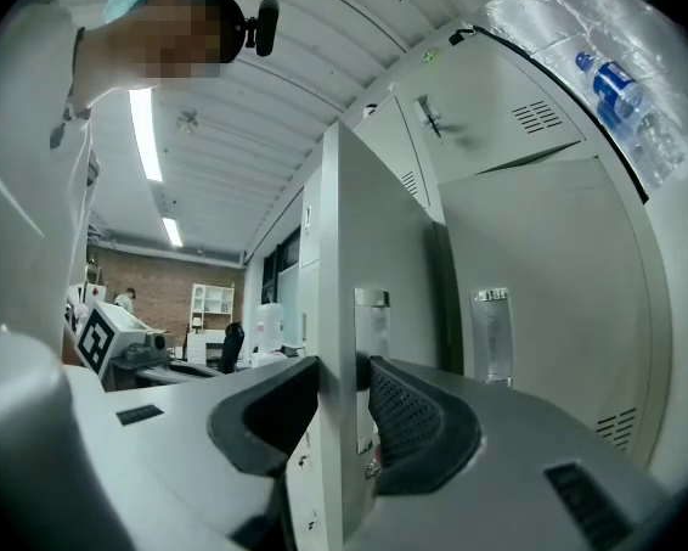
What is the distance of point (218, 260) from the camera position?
13.067 ft

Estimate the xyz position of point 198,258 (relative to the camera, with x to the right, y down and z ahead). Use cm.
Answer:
(-350.3, -38.5, 372.0)

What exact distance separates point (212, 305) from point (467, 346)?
195.82 inches

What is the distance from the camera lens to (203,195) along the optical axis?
2.170 metres

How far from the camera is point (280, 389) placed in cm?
7.1

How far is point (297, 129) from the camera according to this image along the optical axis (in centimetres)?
144.4

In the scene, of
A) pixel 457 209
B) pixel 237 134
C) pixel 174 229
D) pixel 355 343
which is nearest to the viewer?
pixel 355 343

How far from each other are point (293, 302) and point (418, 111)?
259.9 centimetres

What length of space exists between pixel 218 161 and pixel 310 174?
113.8 centimetres

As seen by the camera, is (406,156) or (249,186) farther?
(249,186)

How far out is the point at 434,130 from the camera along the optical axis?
25.0 cm

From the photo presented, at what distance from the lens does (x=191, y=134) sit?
48.38 inches

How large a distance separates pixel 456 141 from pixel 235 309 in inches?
195.85

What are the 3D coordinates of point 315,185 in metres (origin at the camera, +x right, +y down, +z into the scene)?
(-0.125, -0.394, 0.744)

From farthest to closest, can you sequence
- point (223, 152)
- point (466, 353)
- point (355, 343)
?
1. point (223, 152)
2. point (466, 353)
3. point (355, 343)

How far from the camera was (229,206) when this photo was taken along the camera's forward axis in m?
2.529

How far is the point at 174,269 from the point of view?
3.441m

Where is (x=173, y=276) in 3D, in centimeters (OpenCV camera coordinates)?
(-404.9, 6.5, 340.5)

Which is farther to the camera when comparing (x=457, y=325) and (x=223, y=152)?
(x=223, y=152)

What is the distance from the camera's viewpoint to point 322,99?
1158 mm

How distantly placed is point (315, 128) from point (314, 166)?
0.383 metres

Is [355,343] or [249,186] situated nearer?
[355,343]

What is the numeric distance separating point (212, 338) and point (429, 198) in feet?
15.334
